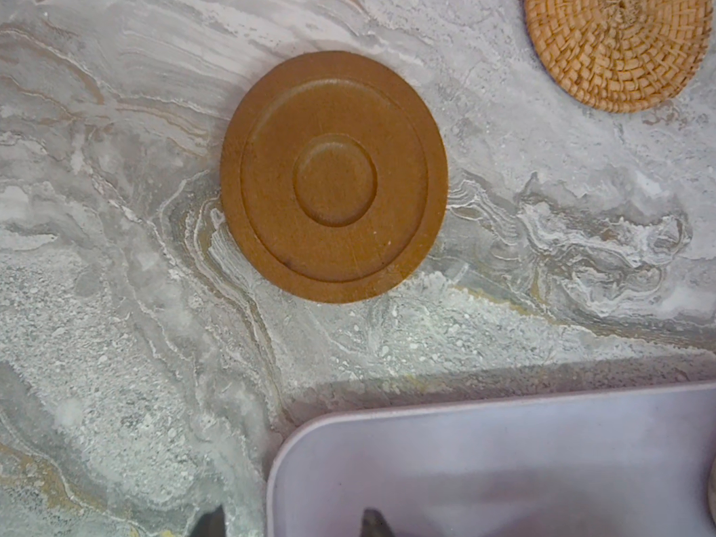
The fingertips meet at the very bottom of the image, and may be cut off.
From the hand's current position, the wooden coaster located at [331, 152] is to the right.
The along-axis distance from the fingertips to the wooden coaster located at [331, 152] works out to 6 inches.
